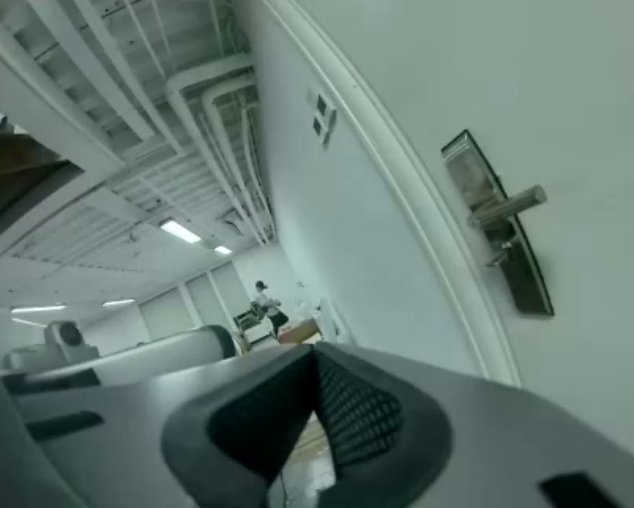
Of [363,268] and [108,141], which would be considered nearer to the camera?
[363,268]

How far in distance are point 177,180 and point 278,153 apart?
4.648 feet

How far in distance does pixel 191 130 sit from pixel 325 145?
1085 millimetres

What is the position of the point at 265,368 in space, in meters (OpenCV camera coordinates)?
(-0.020, 0.046, 0.090)

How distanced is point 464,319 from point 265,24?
118.5 centimetres

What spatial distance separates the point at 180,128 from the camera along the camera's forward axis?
148.2 centimetres

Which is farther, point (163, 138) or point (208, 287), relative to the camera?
point (208, 287)

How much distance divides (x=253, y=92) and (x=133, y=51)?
77.2 cm

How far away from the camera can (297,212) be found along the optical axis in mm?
1802

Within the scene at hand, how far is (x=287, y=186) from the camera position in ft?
5.667

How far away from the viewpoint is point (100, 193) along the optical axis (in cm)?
160.8

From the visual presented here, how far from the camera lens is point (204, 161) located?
86.48 inches

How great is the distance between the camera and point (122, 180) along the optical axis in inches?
61.73

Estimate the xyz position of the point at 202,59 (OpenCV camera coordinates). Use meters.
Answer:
(-0.709, -1.177, 1.095)

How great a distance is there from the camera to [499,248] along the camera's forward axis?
328 millimetres

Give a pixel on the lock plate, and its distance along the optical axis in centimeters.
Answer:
[499, 227], 31.1 centimeters

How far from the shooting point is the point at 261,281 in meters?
4.317

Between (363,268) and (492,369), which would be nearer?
(492,369)
